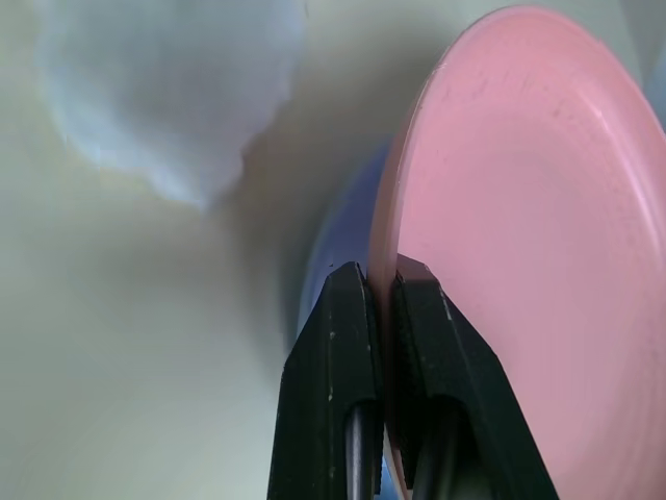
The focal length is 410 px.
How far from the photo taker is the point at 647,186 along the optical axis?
0.201 meters

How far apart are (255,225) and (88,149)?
0.064 metres

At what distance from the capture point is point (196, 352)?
0.500ft

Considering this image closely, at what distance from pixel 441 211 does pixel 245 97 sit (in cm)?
9.4

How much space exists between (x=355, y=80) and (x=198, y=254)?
12.2 cm

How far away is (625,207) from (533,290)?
8.8 centimetres

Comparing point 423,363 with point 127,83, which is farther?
point 127,83

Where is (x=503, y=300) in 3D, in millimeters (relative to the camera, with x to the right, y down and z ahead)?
(60, 18, 140)

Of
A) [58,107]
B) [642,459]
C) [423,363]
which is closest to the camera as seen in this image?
[423,363]

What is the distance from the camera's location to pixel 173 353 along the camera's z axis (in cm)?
14.8

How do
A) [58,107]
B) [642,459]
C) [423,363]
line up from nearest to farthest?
[423,363]
[58,107]
[642,459]

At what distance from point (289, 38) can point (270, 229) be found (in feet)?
0.289

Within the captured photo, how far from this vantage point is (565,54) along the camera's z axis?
16.4 cm

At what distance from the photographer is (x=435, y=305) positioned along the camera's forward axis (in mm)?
71

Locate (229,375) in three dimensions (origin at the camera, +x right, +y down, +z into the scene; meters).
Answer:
(-0.038, 0.049, 0.160)

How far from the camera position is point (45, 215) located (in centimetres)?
12.7

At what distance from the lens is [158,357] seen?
145 millimetres

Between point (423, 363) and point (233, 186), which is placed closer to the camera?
point (423, 363)

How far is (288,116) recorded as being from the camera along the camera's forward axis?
0.592 ft

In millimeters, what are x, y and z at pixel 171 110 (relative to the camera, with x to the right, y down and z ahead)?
(-57, -50, 148)

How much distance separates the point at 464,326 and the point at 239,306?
111mm

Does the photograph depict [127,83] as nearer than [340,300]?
No

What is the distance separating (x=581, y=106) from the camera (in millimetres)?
178
